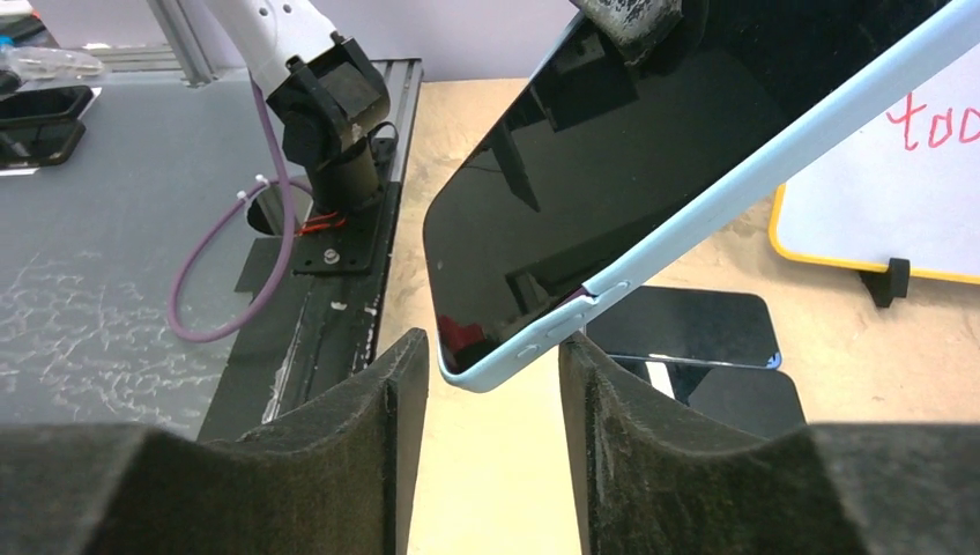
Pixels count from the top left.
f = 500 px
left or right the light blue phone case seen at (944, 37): Right.
